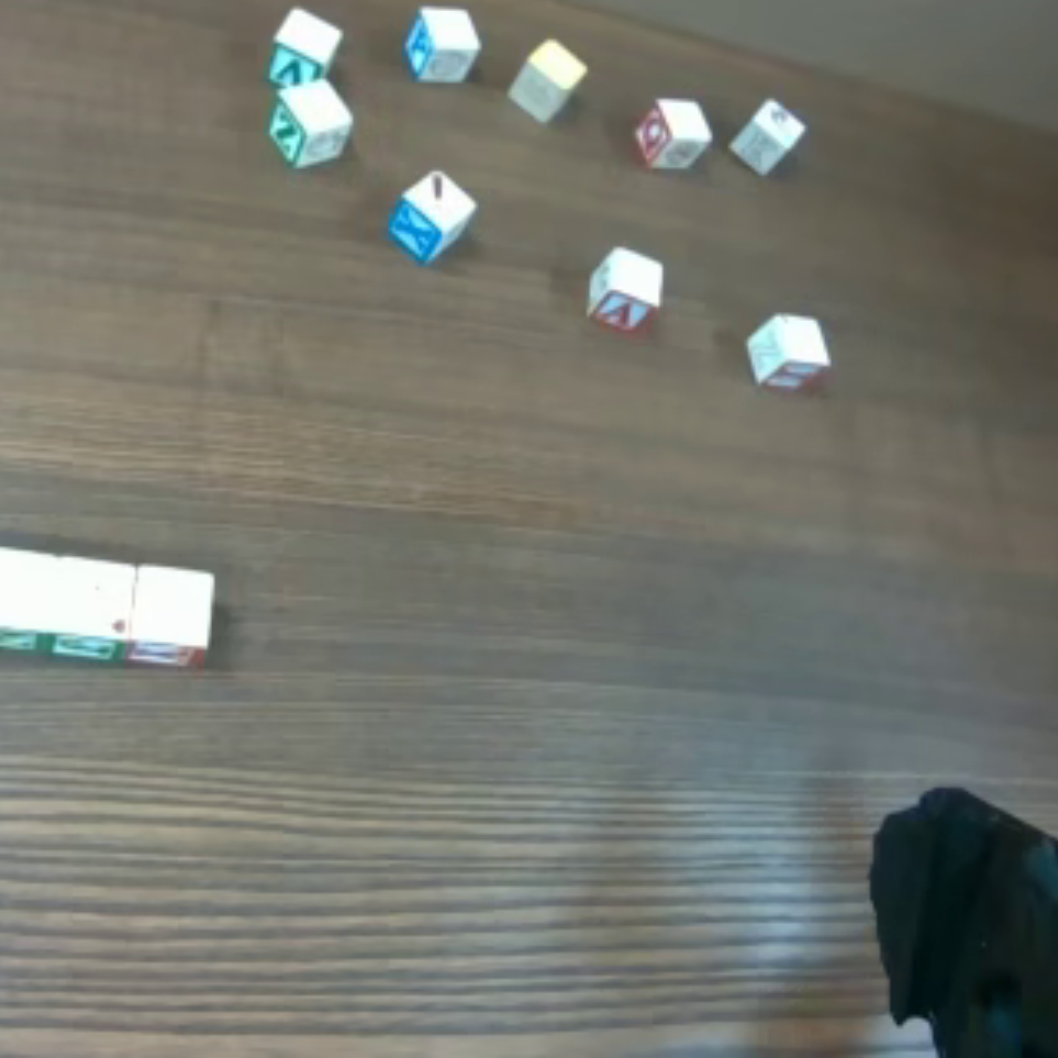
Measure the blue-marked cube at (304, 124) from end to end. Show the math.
True span ≈ 4.1 cm
Edges: (273, 140), (344, 105)
Span in the image = √((344 - 273)² + (140 - 105)²) = 79 px
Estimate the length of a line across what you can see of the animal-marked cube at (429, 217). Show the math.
True span ≈ 4.2 cm
Edges: (401, 246), (459, 188)
Span in the image = √((459 - 401)² + (246 - 188)²) = 82 px
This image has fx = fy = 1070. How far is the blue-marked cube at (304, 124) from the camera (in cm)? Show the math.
Distance from the camera = focal length · true span / span in the image = 1070 · 4.1 / 79 = 55.5 cm
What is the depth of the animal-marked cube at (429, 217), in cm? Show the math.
Distance from the camera = focal length · true span / span in the image = 1070 · 4.2 / 82 = 54.8 cm
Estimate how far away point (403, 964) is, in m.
0.413
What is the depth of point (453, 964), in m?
0.419
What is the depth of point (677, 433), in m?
0.575
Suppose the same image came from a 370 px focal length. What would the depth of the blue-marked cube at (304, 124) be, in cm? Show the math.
Distance from the camera = focal length · true span / span in the image = 370 · 4.1 / 79 = 19.2 cm
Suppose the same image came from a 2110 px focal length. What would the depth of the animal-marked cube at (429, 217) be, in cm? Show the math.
Distance from the camera = focal length · true span / span in the image = 2110 · 4.2 / 82 = 108.1 cm
